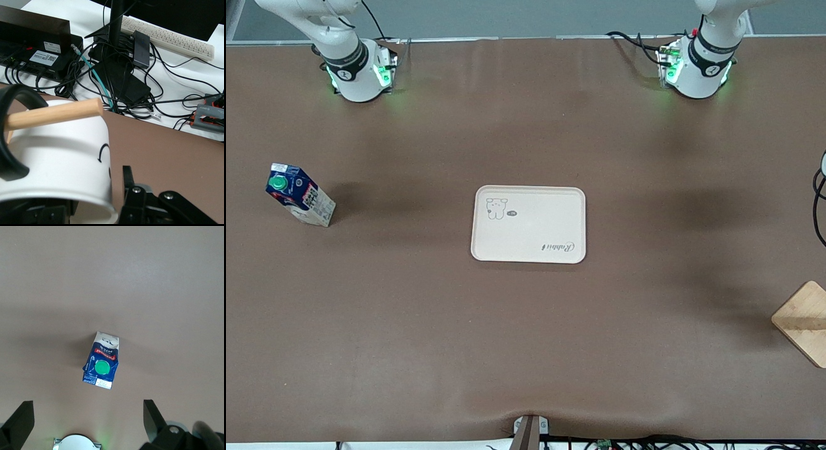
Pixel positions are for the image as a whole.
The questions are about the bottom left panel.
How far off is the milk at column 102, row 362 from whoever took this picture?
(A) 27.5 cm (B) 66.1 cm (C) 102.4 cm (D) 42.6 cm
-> (D)
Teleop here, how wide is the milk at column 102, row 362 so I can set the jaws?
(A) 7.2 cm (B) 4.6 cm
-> (A)
